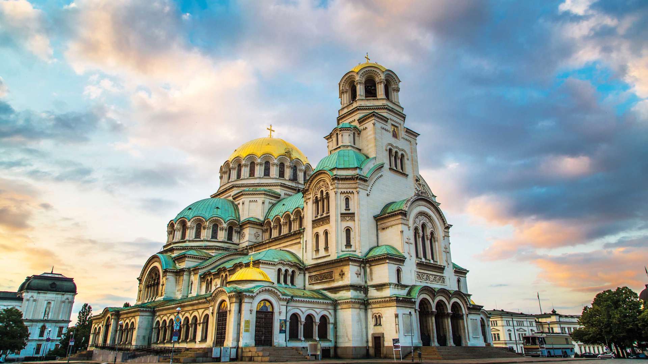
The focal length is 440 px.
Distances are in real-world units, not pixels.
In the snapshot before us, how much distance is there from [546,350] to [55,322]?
68215 mm

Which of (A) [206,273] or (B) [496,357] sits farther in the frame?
(A) [206,273]

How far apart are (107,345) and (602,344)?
5314 cm

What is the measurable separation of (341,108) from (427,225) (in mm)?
15363

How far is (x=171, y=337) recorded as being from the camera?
126 feet

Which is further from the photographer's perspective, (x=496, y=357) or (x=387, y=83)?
(x=387, y=83)

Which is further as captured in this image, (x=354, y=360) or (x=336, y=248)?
(x=336, y=248)

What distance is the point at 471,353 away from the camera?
33.5m

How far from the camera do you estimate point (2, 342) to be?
153 feet

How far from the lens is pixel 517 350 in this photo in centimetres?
7781

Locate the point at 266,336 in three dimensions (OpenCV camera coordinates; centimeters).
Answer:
(-397, 1062, 2995)

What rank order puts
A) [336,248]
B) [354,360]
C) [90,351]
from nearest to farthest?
[354,360], [336,248], [90,351]

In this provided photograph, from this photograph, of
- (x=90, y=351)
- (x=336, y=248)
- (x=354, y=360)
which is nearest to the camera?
(x=354, y=360)

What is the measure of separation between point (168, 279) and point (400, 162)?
26888 millimetres

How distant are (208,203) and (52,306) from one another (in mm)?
37282

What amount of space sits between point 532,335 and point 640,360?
1047 centimetres

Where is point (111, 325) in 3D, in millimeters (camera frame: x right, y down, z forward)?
(-22352, 15073, 45906)

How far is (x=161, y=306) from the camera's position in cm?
4197

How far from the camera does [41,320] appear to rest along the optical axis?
218 feet

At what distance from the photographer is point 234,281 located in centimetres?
3184

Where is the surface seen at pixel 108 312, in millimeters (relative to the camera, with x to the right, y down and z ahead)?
(-23052, 14048, 46750)

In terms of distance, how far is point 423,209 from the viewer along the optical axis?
38.4 m

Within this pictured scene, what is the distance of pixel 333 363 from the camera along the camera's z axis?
2495cm
